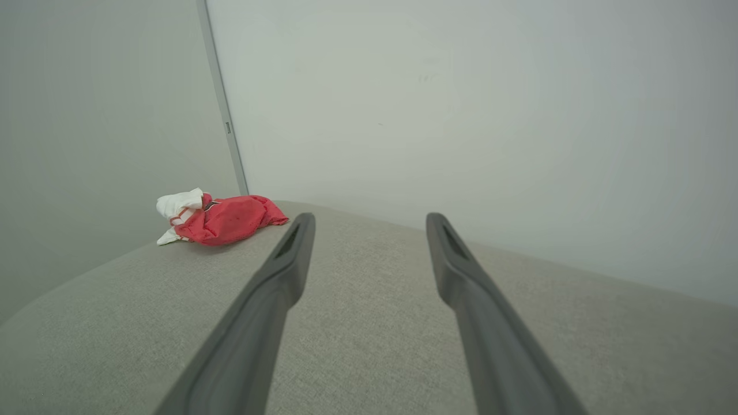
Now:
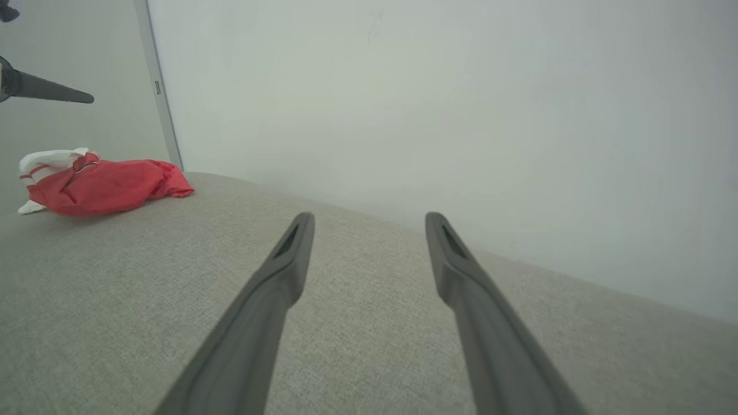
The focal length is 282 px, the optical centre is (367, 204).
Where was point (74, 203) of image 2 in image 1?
[214, 235]
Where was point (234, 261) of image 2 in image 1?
[348, 275]
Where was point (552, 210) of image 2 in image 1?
[594, 219]
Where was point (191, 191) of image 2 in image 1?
[286, 219]
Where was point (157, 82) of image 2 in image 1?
[227, 123]
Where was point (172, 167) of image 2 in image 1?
[264, 200]
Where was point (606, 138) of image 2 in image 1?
[638, 157]
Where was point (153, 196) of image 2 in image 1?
[260, 225]
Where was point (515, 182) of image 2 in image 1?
[558, 197]
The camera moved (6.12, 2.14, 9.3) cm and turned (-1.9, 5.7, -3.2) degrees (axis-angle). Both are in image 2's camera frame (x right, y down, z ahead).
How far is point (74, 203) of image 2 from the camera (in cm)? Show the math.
Same point in image 1: (214, 235)
Lens distortion: too large to triangulate
Depth: about 31.0 cm
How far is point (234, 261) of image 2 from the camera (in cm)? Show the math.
Same point in image 1: (348, 275)
Lens distortion: small
Corrected for the turn = (348, 275) rotated by (1.9, -5.7, 3.2) degrees = (316, 264)
Disparity in x = 316 - 234 = 82 px
Pixels from centre = 316 - 367 = -51 px
Depth = (focal length * move right - pixels from centre * move ahead) / disparity = (282 * 6.12 - (-51) * 9.3) / 82 = (1725.84 - (-474.3)) / 82 = 2200.14 / 82 = 26.8 cm
